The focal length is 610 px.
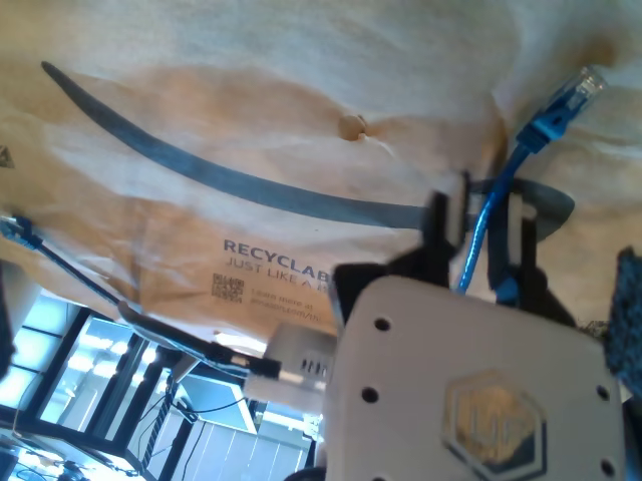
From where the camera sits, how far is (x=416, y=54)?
0.244 meters

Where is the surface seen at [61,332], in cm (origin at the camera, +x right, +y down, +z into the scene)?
(-103.7, 35.4, 248.7)

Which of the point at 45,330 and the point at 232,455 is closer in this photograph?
the point at 45,330

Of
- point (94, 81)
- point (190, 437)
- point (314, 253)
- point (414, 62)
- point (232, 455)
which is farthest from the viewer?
point (232, 455)

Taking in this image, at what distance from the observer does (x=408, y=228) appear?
33.8 centimetres

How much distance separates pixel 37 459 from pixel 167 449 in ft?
1.388

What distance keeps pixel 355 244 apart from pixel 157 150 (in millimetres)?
124

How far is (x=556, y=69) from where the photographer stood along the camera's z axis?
236mm

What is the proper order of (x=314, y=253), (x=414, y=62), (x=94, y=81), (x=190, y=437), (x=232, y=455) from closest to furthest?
(x=414, y=62) → (x=94, y=81) → (x=314, y=253) → (x=190, y=437) → (x=232, y=455)

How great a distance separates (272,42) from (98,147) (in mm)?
144

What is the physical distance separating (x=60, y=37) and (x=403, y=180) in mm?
176

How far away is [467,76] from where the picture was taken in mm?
248

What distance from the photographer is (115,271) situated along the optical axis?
0.457 metres

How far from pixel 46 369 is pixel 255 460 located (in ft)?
5.293

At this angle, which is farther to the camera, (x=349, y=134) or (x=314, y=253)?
(x=314, y=253)

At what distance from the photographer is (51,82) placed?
1.027 feet

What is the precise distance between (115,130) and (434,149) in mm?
171

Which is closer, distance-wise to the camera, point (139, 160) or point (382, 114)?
point (382, 114)

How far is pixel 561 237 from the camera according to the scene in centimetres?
30.9

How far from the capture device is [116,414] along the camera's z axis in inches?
97.40

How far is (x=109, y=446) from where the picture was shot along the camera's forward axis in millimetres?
1614

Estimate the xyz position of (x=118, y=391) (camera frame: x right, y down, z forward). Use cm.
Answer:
(-81.4, 59.9, 250.8)

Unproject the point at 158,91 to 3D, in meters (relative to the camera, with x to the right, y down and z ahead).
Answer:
(-0.077, -0.074, 0.297)
